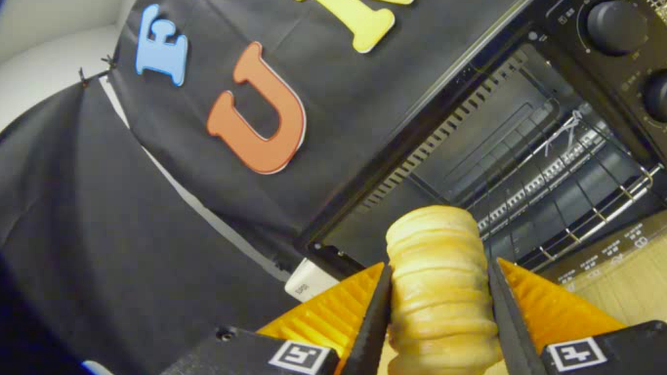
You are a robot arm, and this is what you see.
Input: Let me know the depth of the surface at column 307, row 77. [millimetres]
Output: 636 mm
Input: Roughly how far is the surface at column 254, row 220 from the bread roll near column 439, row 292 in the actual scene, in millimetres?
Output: 793 mm
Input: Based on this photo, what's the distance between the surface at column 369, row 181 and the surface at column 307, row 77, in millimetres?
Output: 538 mm
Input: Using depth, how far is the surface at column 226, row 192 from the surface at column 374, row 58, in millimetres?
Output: 576 mm
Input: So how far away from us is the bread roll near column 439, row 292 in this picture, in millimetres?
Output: 114 mm
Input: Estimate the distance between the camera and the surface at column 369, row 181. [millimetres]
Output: 167 mm
